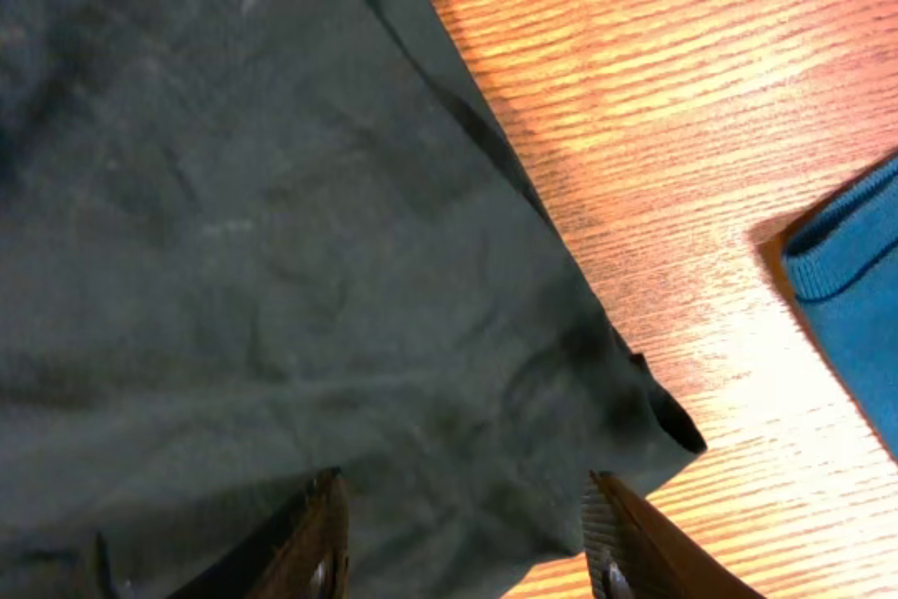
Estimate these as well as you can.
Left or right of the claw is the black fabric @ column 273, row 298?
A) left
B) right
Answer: A
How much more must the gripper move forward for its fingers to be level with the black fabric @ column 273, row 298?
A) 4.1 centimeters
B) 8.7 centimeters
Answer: B
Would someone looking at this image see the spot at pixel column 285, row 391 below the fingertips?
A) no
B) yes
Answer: A
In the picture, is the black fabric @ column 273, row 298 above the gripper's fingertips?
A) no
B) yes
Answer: B
